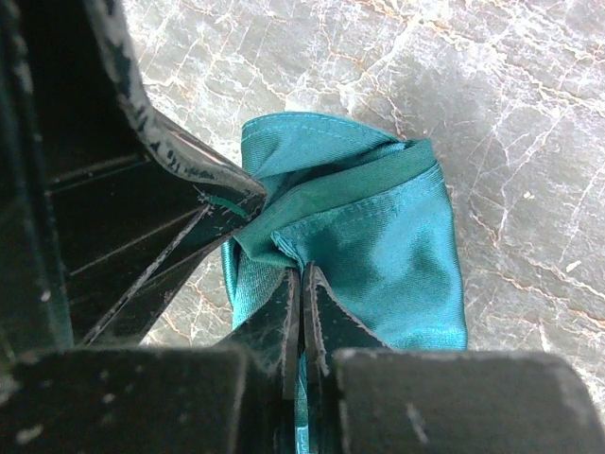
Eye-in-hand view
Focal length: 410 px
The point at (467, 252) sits 15.8 cm from the camera.
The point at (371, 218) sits 14.2 cm from the camera.
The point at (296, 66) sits 18.0 cm from the camera.
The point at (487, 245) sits 15.6 cm from the camera.
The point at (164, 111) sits 19.3 cm from the camera.
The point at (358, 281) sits 14.8 cm from the camera.
